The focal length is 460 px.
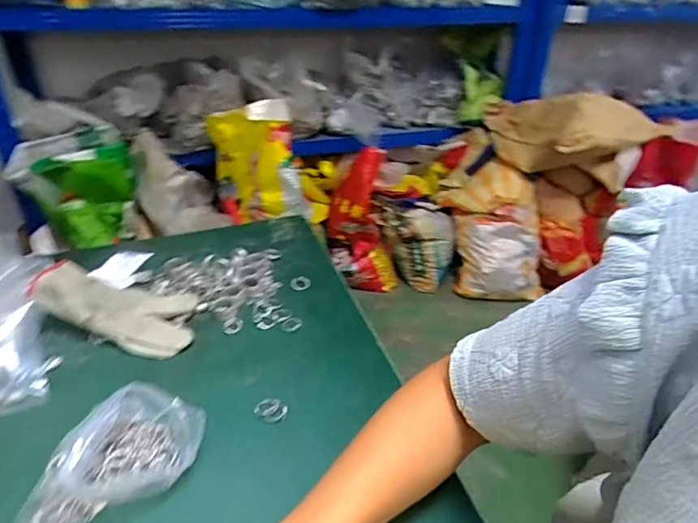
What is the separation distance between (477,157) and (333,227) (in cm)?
66.8

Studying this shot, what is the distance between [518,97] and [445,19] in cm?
62.4

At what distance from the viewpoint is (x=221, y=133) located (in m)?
1.469

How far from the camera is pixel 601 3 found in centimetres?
176.6

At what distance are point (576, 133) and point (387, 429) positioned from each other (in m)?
1.517

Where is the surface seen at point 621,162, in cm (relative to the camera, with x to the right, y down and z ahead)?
(96.5, -35.2, 162.5)

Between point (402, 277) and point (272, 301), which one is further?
point (402, 277)

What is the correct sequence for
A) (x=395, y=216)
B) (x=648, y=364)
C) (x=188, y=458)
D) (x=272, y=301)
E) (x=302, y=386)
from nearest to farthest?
(x=648, y=364) < (x=188, y=458) < (x=302, y=386) < (x=272, y=301) < (x=395, y=216)

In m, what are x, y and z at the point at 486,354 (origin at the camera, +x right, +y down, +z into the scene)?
(0.097, 0.066, 0.324)

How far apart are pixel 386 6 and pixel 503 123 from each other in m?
0.624

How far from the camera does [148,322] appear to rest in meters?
0.535

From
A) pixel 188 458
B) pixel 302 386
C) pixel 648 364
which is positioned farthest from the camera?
pixel 302 386

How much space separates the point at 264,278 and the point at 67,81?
1615mm

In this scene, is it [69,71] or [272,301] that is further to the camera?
[69,71]

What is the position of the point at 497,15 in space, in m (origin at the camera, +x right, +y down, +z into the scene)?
(0.566, -0.938, 1.751)

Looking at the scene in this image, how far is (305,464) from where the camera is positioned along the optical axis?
402 millimetres

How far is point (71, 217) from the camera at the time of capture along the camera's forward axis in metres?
1.423

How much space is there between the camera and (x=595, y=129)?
60.97 inches

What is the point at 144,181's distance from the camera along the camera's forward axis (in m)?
1.477

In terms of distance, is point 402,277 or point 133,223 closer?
point 133,223

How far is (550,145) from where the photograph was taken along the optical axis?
1.552 metres

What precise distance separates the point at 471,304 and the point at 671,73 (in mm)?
1442

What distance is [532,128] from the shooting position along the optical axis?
166.3 centimetres
